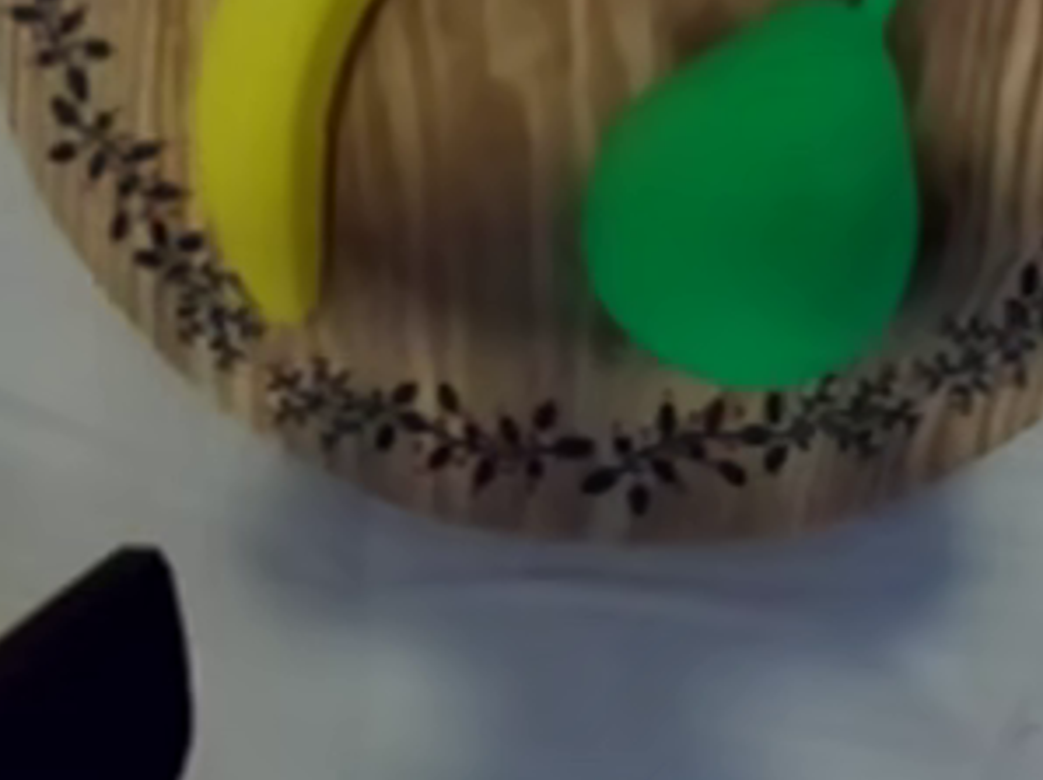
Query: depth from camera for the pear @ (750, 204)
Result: Around 27.2 cm.
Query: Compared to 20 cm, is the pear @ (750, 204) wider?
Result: No.
